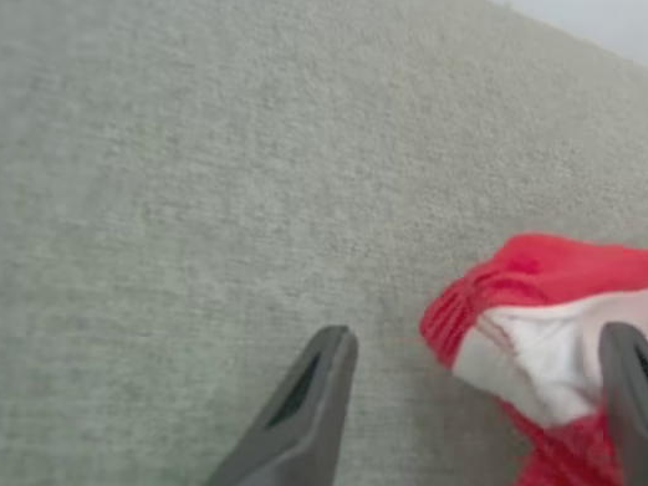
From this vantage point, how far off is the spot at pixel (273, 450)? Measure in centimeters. 7.8 centimeters.
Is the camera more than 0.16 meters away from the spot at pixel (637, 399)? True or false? False.
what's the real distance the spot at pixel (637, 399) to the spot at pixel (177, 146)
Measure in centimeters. 10.9 centimeters.
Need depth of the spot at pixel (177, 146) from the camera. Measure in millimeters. 145 millimeters.
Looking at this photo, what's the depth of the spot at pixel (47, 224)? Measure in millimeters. 125 millimeters.
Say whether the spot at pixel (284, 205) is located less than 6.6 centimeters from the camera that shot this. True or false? False.
